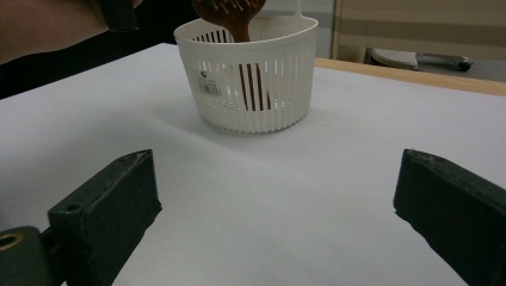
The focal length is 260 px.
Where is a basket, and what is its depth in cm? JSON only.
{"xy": [250, 78], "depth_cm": 24.6}
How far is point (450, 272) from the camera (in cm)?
15.3
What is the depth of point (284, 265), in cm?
16.7
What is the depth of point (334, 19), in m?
1.367
